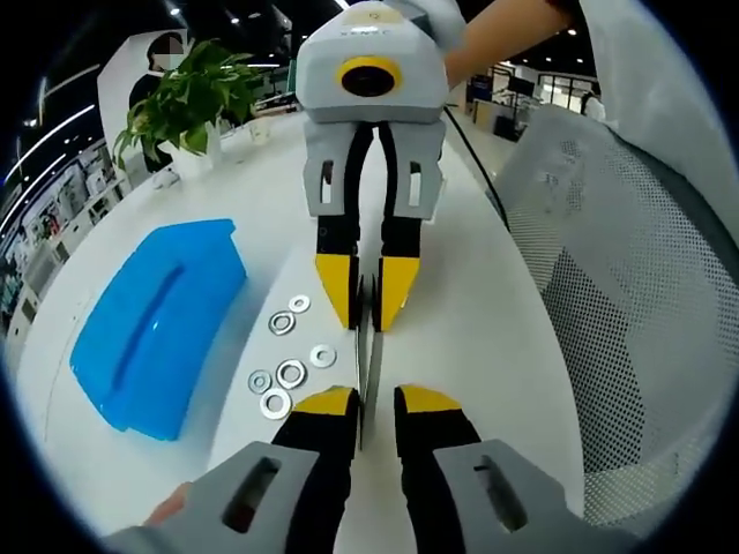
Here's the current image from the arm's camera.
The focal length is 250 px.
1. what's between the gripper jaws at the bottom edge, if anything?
The end of a thin, shiny metal tool is between the jaws, with its other end at the opposite gripper.
2. What's the camera depth reading for the tweezers near x=367, y=359, in mm? Tell me briefly.
About 139 mm.
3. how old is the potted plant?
Can't tell from a photo.
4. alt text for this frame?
Two yellow-tipped grippers face each other over a white table with metal washers and a blue plastic item.
